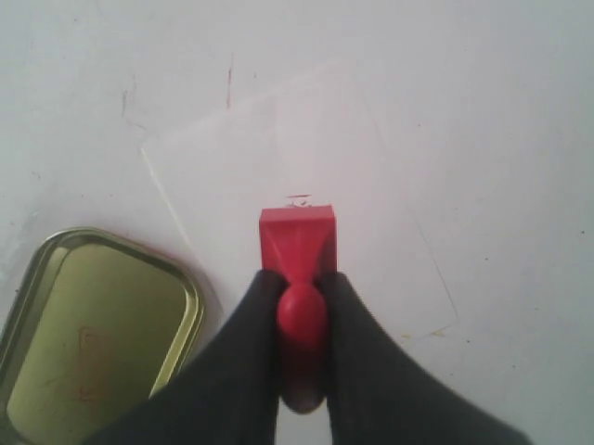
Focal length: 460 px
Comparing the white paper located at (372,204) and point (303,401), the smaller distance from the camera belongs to point (303,401).
